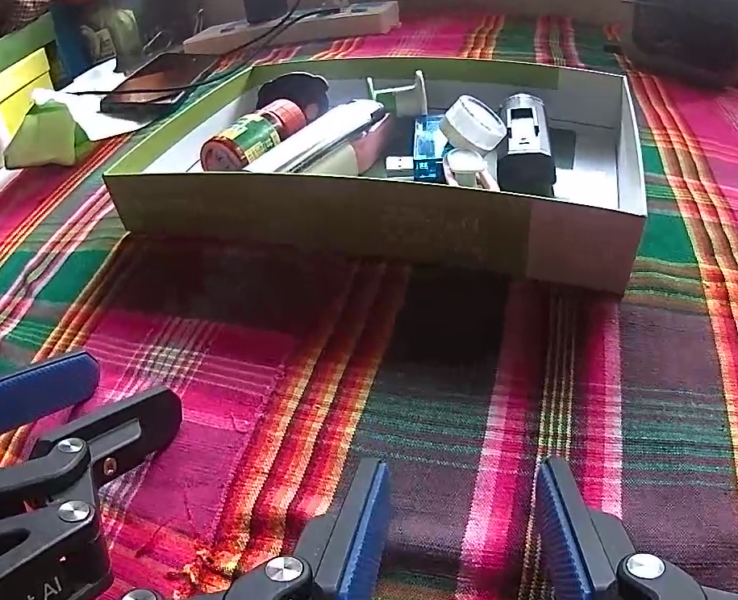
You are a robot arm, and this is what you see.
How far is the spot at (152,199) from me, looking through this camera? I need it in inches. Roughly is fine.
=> 9
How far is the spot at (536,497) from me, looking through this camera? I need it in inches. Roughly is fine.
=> 4
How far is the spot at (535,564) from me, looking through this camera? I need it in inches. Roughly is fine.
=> 4
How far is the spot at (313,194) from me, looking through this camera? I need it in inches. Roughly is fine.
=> 7
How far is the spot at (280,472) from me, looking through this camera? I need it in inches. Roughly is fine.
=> 5
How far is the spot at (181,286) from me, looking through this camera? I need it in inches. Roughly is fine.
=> 8
